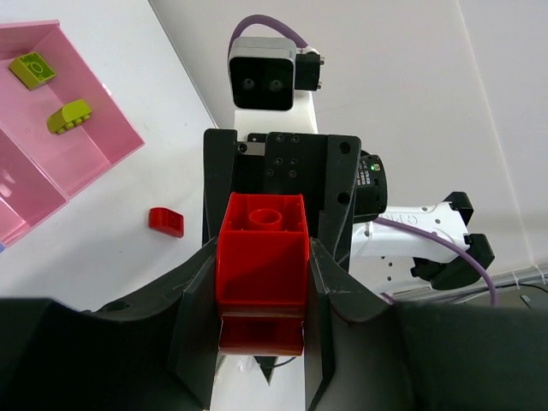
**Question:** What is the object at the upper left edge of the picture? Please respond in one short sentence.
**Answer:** It is a pink open container with divided compartments.

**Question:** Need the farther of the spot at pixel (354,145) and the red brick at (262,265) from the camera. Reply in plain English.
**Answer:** The spot at pixel (354,145) is farther.

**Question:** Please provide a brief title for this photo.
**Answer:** Robotic Gripper Above a White Work Surface

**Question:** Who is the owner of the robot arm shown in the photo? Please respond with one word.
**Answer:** Unknown

